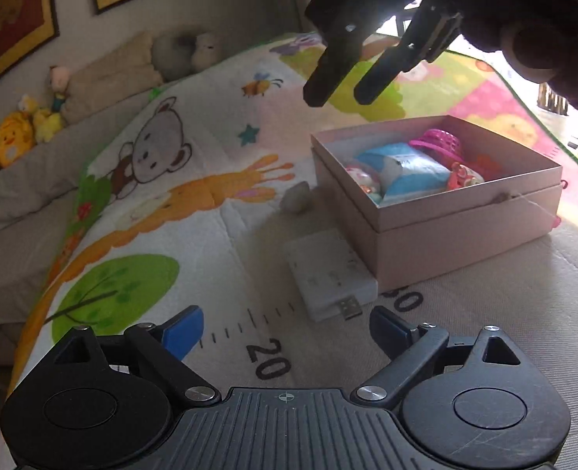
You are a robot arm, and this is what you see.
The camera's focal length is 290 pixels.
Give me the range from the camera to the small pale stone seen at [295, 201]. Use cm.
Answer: Roughly 31.0 cm
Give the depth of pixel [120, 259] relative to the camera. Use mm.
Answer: Roughly 305 mm
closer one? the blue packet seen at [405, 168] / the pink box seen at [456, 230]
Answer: The pink box
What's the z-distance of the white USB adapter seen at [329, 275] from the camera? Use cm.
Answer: Roughly 20.0 cm
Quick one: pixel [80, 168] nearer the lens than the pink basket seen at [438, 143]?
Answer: No
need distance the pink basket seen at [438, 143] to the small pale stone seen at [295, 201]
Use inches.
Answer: Roughly 7.0 in
